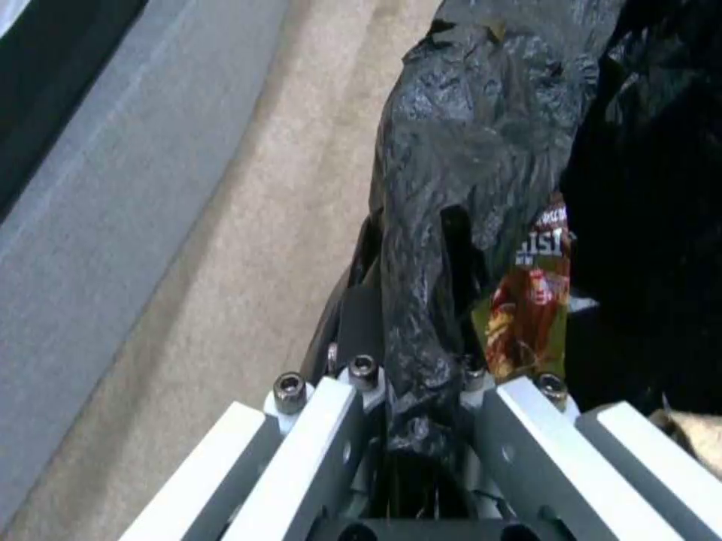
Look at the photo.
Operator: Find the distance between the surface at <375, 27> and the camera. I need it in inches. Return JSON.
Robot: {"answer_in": 24.8}
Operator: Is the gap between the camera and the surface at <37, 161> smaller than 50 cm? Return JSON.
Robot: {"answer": true}
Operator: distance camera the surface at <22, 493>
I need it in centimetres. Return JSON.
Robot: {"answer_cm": 37.2}
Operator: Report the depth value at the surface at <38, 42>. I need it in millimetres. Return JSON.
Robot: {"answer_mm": 245}
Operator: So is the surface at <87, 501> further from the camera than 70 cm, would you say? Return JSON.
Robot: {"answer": false}
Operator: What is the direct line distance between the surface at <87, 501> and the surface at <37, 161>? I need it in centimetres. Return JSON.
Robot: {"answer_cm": 26.6}
